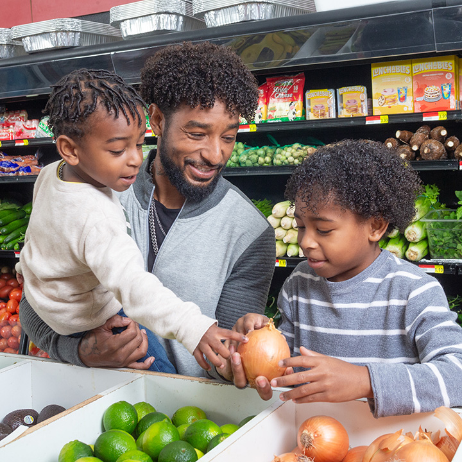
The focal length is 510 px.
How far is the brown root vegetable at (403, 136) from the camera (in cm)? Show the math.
Edge pixels: (396, 131), (410, 138)
Real size: about 9.5 cm
Size in pixels = sqrt((410 - 396)^2 + (138 - 131)^2) = 16 px
Distance = focal length * real size / size in pixels = 510 * 9.5 / 16 = 302.8 cm
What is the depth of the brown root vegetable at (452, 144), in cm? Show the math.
Edge pixels: (456, 137), (446, 149)
Real size: about 8.7 cm
Size in pixels = sqrt((456 - 446)^2 + (149 - 137)^2) = 16 px
Distance = focal length * real size / size in pixels = 510 * 8.7 / 16 = 277.3 cm
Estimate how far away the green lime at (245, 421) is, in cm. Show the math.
Edge pixels: (238, 427), (254, 415)
Real size: about 4.1 cm
Size in pixels = sqrt((254 - 238)^2 + (427 - 415)^2) = 20 px
Distance = focal length * real size / size in pixels = 510 * 4.1 / 20 = 104.5 cm
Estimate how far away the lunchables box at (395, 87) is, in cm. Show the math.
Edge pixels: (392, 61), (392, 114)
Real size: about 29.2 cm
Size in pixels = 114 - 61 = 53 px
Distance = focal length * real size / size in pixels = 510 * 29.2 / 53 = 281.0 cm
